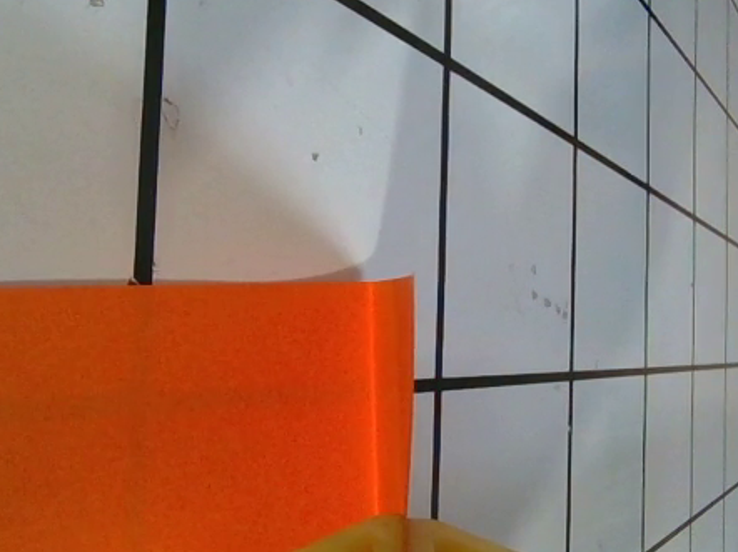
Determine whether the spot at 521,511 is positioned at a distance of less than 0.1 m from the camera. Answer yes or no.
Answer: no
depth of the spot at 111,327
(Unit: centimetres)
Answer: 11.8 cm
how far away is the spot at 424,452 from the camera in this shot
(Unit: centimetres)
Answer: 19.2 cm
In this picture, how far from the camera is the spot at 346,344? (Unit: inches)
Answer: 6.3 in
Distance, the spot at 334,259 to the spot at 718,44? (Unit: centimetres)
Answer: 46.7 cm
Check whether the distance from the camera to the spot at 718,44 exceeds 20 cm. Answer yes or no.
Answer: yes
